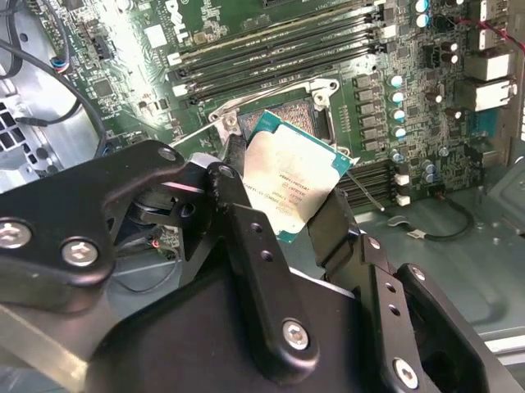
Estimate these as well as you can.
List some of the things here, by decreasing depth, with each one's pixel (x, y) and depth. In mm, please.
black cable: [76, 106]; 256 mm
black cable: [470, 220]; 248 mm
green computer motherboard: [374, 81]; 246 mm
black cable: [61, 27]; 224 mm
red wire: [501, 33]; 214 mm

